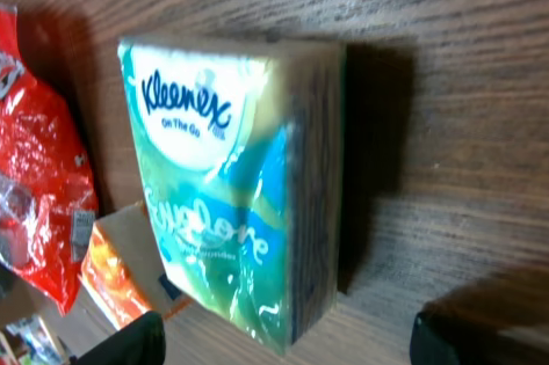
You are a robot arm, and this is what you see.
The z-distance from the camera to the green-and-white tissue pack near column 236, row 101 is 70 millimeters.
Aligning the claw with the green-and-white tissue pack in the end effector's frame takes 9 millimeters to the left and 57 millimeters up.
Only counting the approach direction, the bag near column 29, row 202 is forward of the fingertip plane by 110 millimeters.
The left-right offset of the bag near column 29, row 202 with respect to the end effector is 141 millimeters to the left.
